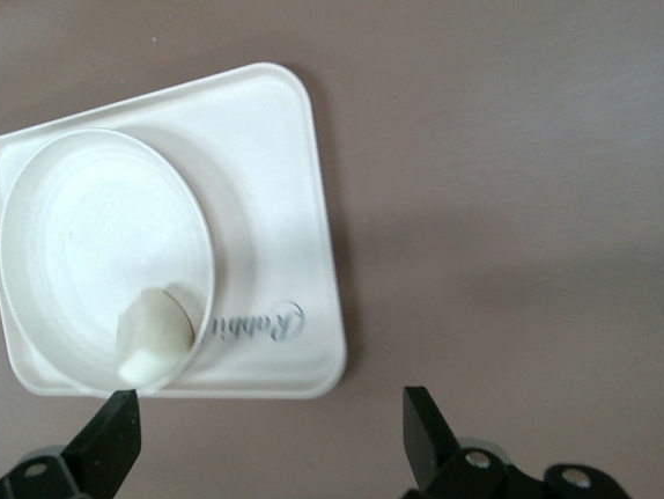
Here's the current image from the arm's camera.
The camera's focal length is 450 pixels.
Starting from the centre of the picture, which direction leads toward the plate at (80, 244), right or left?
Left.
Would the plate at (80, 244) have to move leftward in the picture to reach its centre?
No.
